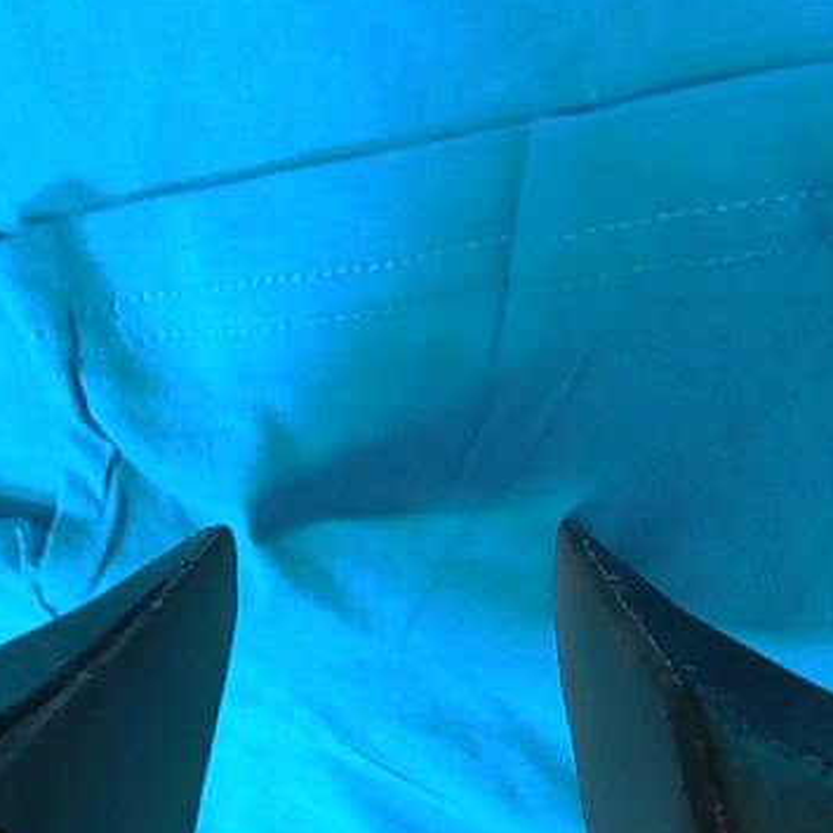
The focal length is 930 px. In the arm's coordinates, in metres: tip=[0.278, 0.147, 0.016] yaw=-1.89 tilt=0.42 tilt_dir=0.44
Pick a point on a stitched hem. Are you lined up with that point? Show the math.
Stitched hem: pixel (596, 231)
Going straight down, the gripper lands at: (406, 527)
Error right in the image ≈ 0.027 m
Error up in the image ≈ 0.053 m
Image right, in the arm's axes = (cos(yaw), sin(yaw)) = (cos(-1.89), sin(-1.89)) = (-0.314, -0.949)
Image up, in the arm's axes = (-sin(yaw), cos(yaw)) = (0.949, -0.314)
Move = error right × image right + error up × image up = 0.027 × (-0.314, -0.949) + 0.053 × (0.949, -0.314) = (0.042, -0.042) m
Target = tip + move = (0.278, 0.147) + (0.042, -0.042) = (0.320, 0.105) m
Distance to move = √(0.042² + (-0.042)²) = 0.059 m
Lined up (within 0.02 m)? 0.059 ≥ 0.02, so no
